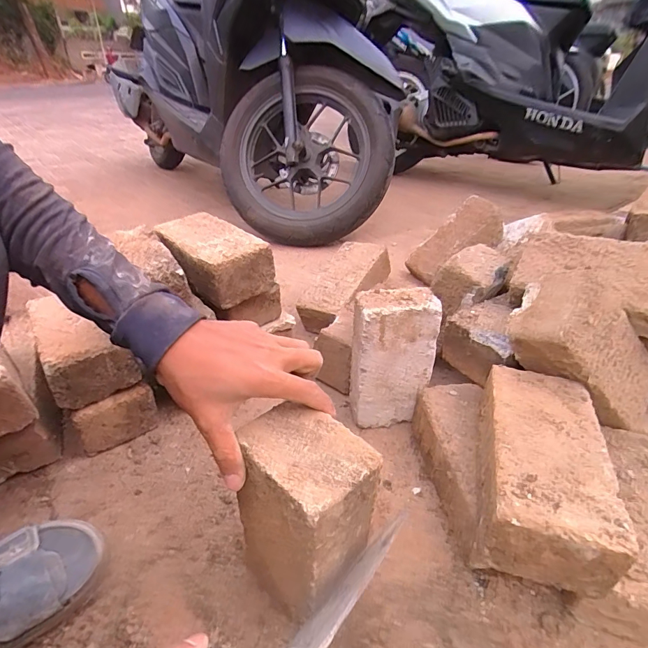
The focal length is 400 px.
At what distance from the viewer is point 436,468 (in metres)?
0.500

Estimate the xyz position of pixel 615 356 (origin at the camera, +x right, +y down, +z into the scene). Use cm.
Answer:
(33.7, 3.8, 46.6)

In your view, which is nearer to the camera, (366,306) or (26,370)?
(366,306)

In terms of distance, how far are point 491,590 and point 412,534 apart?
94 millimetres

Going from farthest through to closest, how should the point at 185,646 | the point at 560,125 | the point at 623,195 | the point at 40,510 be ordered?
1. the point at 623,195
2. the point at 560,125
3. the point at 40,510
4. the point at 185,646

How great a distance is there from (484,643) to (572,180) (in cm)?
203.5

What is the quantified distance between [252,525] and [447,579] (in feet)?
0.749

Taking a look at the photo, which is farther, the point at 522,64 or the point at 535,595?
the point at 522,64

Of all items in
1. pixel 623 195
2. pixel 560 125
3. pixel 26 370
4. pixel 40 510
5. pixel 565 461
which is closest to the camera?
pixel 565 461

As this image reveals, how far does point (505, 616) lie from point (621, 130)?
4.837 feet

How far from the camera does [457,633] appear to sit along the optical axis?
0.391m

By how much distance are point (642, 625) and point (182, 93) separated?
6.129 ft

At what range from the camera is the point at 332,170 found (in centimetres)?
125.1

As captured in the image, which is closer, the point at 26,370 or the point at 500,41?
the point at 26,370

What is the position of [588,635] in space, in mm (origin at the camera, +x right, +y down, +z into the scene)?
(257, 303, 392)

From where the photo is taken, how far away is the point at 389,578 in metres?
0.435

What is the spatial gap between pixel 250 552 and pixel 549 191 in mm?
2057

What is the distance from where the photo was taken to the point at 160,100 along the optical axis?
158.2 cm

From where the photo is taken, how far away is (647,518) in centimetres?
40.8

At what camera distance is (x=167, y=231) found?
668 mm

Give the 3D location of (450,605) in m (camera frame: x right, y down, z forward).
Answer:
(0.129, 0.288, 0.413)

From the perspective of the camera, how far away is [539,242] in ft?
1.865

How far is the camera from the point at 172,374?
299 millimetres
